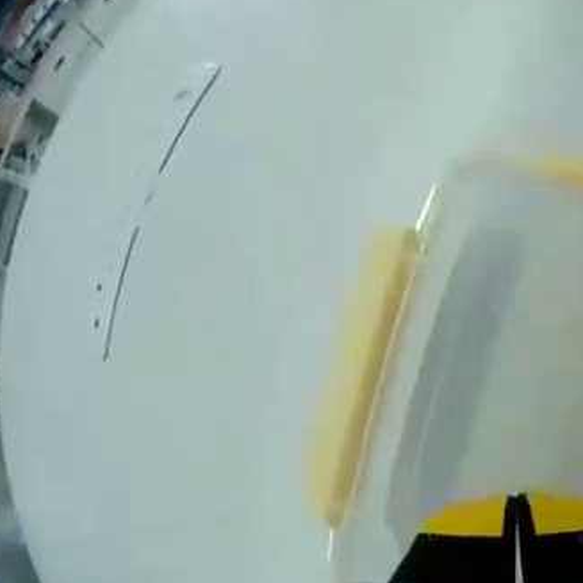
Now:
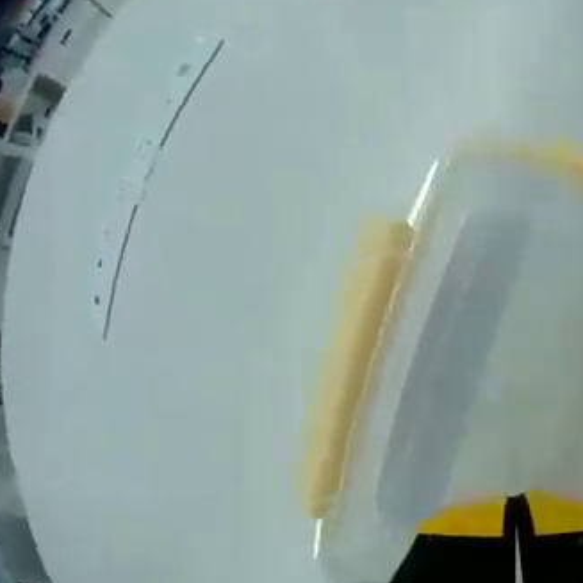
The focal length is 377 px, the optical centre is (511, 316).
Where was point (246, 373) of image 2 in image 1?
[257, 382]
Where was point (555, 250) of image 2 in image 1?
[554, 257]
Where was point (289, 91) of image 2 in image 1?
[296, 112]
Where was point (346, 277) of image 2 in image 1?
[356, 287]
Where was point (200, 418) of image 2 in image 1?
[209, 428]
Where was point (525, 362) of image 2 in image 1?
[530, 363]
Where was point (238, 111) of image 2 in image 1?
[246, 130]
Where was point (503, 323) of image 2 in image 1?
[508, 327]
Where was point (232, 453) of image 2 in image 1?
[241, 463]
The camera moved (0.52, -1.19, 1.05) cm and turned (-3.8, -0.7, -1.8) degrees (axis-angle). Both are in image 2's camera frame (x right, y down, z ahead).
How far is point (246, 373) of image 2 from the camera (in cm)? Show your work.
Same point in image 1: (257, 382)
Lens distortion: too large to triangulate
Depth ≈ 19.4 cm
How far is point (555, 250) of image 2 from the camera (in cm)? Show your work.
Same point in image 1: (554, 257)
Lens distortion: small
With the camera's turn undone = (554, 257) rotated by (3.8, 0.7, 1.8) degrees = (562, 232)
Shift in y = 232 − 250 = -18 px
Pixels from centre = 232 − 316 = -84 px
Depth = (focal length × move down − pixels from centre × move ahead) / shift = (377 × (-1.19) − (-84) × 1.05) / (-18) = (-448.63 − (-88.2)) / (-18) = -360.43 / (-18) = 20.0 cm
